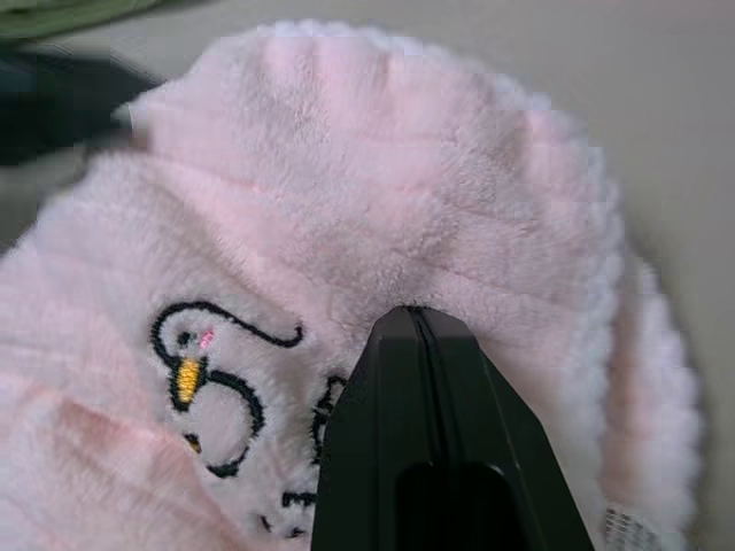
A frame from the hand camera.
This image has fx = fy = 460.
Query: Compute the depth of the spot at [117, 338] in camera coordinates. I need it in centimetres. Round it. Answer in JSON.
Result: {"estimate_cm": 9}
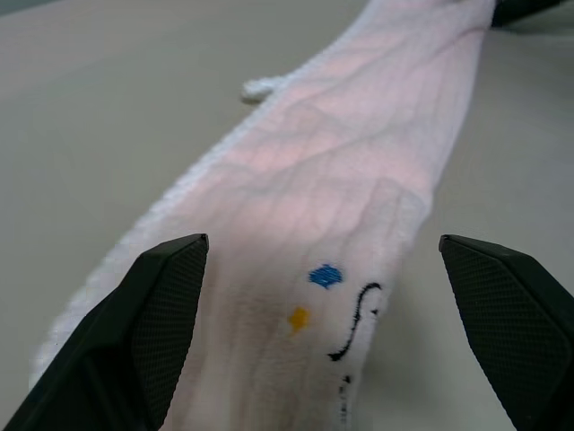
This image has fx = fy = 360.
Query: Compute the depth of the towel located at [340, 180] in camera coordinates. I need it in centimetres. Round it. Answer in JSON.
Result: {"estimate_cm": 18}
